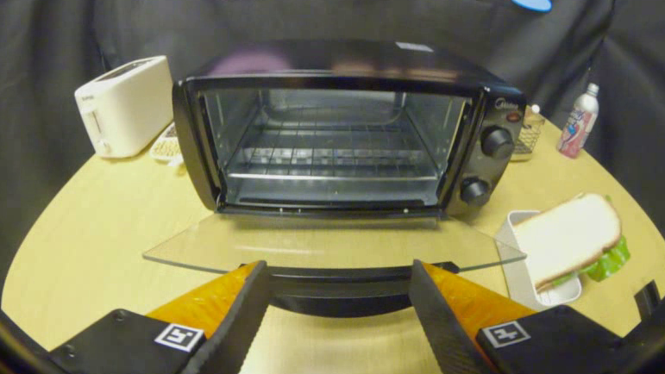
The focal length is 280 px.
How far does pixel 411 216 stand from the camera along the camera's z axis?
296 mm

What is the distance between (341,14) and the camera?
52.4 cm

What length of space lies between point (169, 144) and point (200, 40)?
367 millimetres

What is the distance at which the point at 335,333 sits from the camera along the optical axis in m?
0.227

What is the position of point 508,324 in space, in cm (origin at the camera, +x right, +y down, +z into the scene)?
(5.6, 5.4, 6.8)

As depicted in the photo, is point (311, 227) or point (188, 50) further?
point (188, 50)

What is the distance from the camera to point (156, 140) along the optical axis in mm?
435

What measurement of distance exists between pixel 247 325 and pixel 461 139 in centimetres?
23.4

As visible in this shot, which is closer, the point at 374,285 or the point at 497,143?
the point at 374,285

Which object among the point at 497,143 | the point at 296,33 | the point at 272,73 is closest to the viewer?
the point at 272,73

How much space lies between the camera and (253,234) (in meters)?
0.307

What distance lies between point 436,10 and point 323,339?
741 mm

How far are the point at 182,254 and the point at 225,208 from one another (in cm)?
8.5

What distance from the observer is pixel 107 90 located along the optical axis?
0.312 meters

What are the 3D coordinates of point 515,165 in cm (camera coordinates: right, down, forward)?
(32.0, -3.4, 42.2)

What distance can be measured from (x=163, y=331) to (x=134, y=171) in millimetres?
453

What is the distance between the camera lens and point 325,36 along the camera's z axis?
0.567m

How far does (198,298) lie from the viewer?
0.103 meters

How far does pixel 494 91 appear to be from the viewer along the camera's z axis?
19.6 centimetres

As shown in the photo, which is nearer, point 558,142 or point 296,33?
point 558,142

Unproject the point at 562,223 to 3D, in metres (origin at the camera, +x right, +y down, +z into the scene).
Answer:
(0.222, 0.050, 0.206)

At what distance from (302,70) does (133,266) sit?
1.017ft

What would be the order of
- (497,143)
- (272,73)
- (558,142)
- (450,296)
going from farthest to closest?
(558,142), (497,143), (272,73), (450,296)
